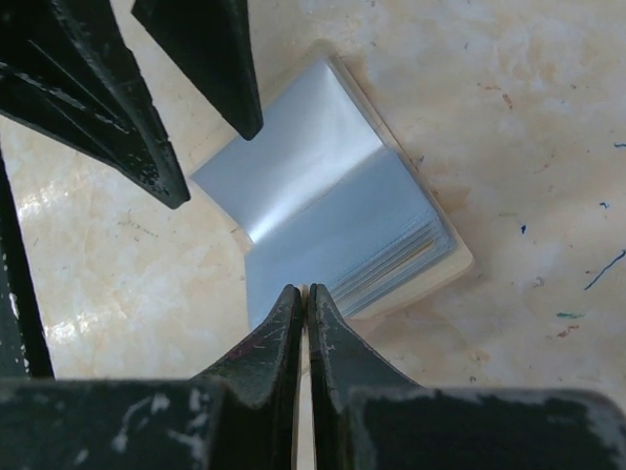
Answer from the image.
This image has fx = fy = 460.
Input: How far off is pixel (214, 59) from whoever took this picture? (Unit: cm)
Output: Around 19.7 cm.
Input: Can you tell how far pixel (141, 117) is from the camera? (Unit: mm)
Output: The camera is 150 mm from pixel (141, 117).
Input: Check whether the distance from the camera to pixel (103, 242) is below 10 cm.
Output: no
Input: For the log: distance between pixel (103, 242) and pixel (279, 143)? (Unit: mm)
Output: approx 138 mm
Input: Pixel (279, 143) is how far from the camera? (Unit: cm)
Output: The depth is 24.8 cm.
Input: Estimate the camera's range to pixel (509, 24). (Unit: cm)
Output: Pixel (509, 24) sits about 21.8 cm away.
